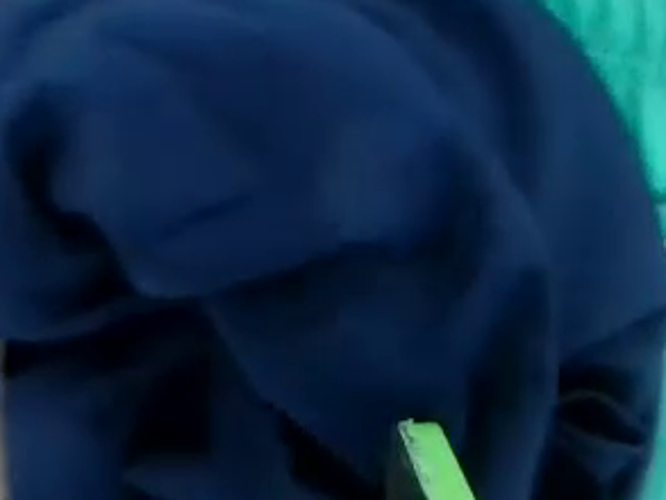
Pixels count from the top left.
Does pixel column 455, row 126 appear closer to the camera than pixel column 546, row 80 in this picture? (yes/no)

Yes

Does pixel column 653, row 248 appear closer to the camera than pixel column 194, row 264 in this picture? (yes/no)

No

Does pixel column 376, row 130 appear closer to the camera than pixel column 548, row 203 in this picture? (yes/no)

Yes

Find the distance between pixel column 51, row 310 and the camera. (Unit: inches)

The depth is 5.7 inches.

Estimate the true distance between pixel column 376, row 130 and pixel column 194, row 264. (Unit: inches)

It's about 1.4 inches.

